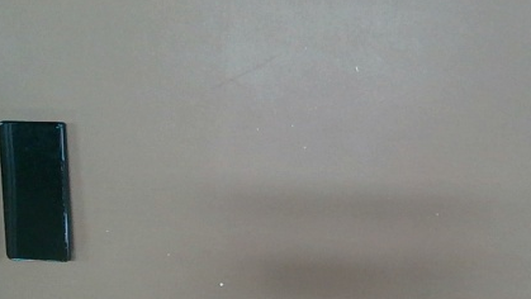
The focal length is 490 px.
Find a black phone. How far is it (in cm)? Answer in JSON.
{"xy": [33, 146], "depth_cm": 53.7}
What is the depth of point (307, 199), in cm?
54.7
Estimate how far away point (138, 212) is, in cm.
55.4
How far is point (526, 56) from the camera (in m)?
0.516
